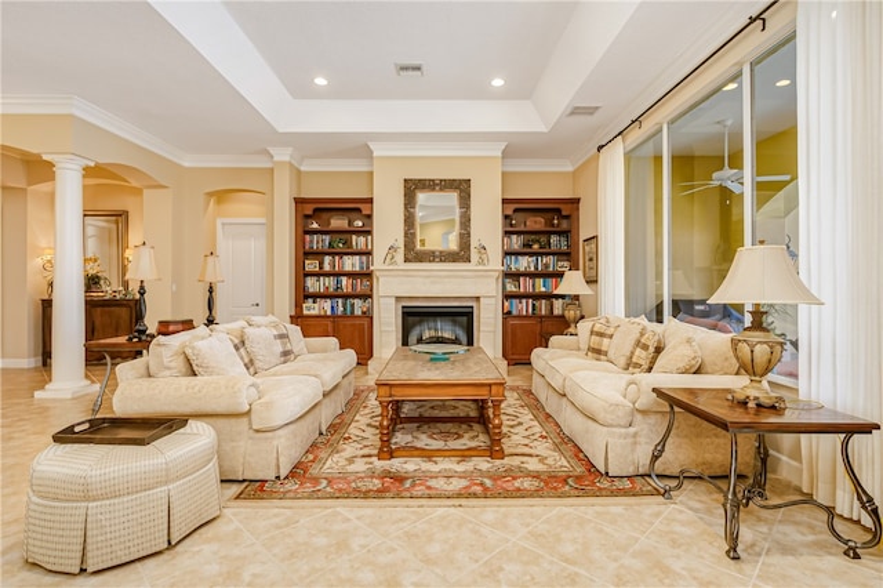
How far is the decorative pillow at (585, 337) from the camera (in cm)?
456.1
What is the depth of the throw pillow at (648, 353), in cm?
330.7
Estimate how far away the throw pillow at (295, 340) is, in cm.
427.3
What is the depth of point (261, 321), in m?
3.995
